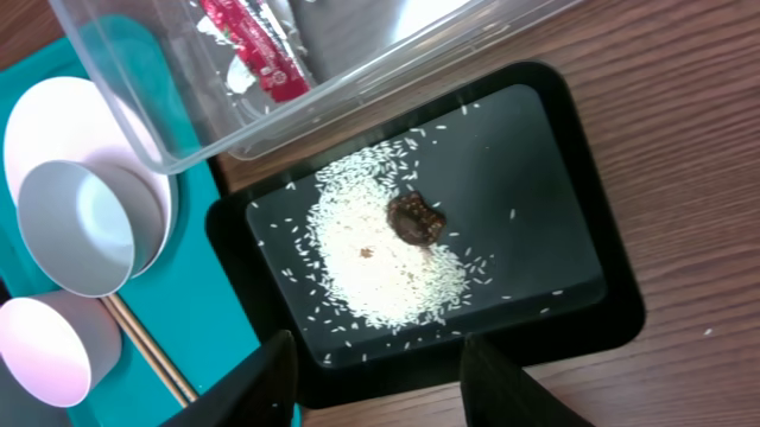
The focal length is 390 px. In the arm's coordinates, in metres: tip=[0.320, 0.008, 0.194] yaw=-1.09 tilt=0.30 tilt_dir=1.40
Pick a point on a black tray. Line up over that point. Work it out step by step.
Black tray: at (507, 161)
Spot straight below the gripper: (443, 194)
Error right in the picture ≈ 0.043 m
Error up in the picture ≈ 0.025 m
Picture right, in the arm's axes = (cos(yaw), sin(yaw)) = (cos(-1.09), sin(-1.09)) = (0.462, -0.887)
Picture up, in the arm's axes = (-sin(yaw), cos(yaw)) = (0.887, 0.462)
Move = error right × picture right + error up × picture up = 0.043 × (0.462, -0.887) + 0.025 × (0.887, 0.462) = (0.042, -0.027) m
Target = tip + move = (0.320, 0.008) + (0.042, -0.027) = (0.362, -0.019) m
Length of the move = √(0.042² + (-0.027)²) = 0.050 m
Lined up already (within 0.02 m)? 0.050 ≥ 0.02, so no
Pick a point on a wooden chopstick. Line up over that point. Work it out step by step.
Wooden chopstick: at (181, 389)
Spot straight below the gripper: (443, 194)
Error right in the picture ≈ -0.262 m
Error up in the picture ≈ -0.224 m
Picture right, in the arm's axes = (cos(yaw), sin(yaw)) = (cos(-1.09), sin(-1.09)) = (0.462, -0.887)
Picture up, in the arm's axes = (-sin(yaw), cos(yaw)) = (0.887, 0.462)
Move = error right × picture right + error up × picture up = -0.262 × (0.462, -0.887) + (-0.224) × (0.887, 0.462) = (-0.320, 0.129) m
Target = tip + move = (0.320, 0.008) + (-0.320, 0.129) = (0.000, 0.137) m
Length of the move = √((-0.320)² + 0.129²) = 0.345 m
Lined up already (within 0.02 m)? 0.345 ≥ 0.02, so no
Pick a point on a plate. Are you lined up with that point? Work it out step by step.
Plate: at (62, 128)
Spot straight below the gripper: (443, 194)
Error right in the picture ≈ -0.352 m
Error up in the picture ≈ 0.045 m
Picture right, in the arm's axes = (cos(yaw), sin(yaw)) = (cos(-1.09), sin(-1.09)) = (0.462, -0.887)
Picture up, in the arm's axes = (-sin(yaw), cos(yaw)) = (0.887, 0.462)
Move = error right × picture right + error up × picture up = -0.352 × (0.462, -0.887) + 0.045 × (0.887, 0.462) = (-0.123, 0.333) m
Target = tip + move = (0.320, 0.008) + (-0.123, 0.333) = (0.197, 0.341) m
Length of the move = √((-0.123)² + 0.333²) = 0.355 m
Lined up (within 0.02 m)? 0.355 ≥ 0.02, so no
